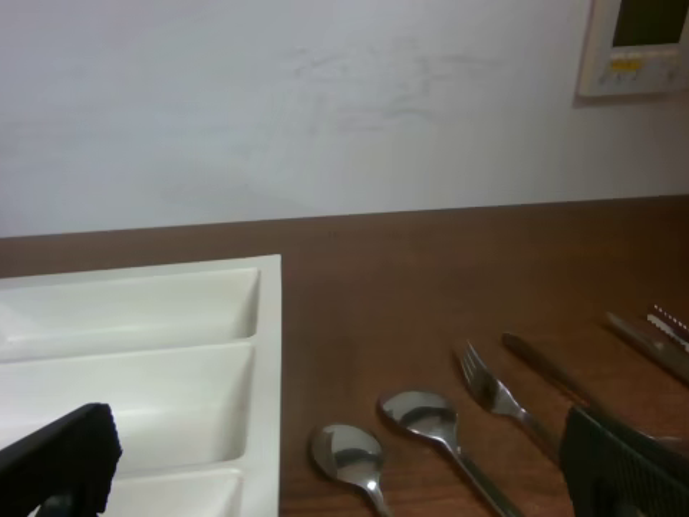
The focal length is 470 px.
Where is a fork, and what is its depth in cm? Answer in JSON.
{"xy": [491, 395], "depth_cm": 32.7}
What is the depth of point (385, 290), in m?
0.460
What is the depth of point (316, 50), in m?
0.526
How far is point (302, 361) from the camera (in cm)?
37.5
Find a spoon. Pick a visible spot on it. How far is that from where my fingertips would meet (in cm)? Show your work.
Where the fingertips would meet: pixel (332, 427), depth: about 9.5 cm
Spoon: pixel (345, 450), depth: about 29.4 cm
Ahead = object depth - fingertip depth = 29.4 - 9.5 = 19.9 cm
Right of the fingertips: about 0.8 cm
Down from the fingertips: about 8.8 cm
Total distance = sqrt(ahead^2 + right^2 + down^2) = sqrt(19.9^2 + 0.8^2 + 8.8^2) = 21.8 cm
